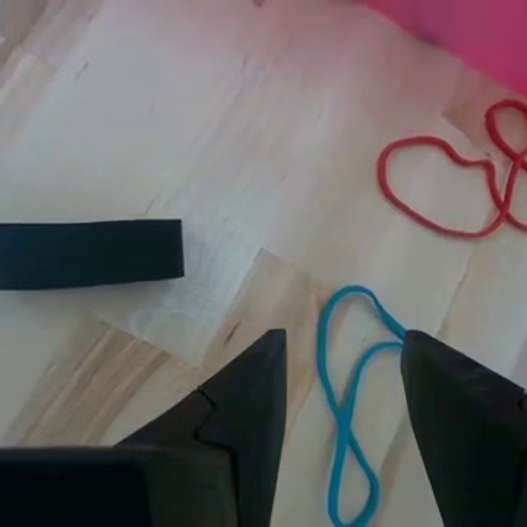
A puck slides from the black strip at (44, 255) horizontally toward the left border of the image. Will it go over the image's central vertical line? No.
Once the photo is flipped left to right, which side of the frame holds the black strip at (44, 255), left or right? Right.
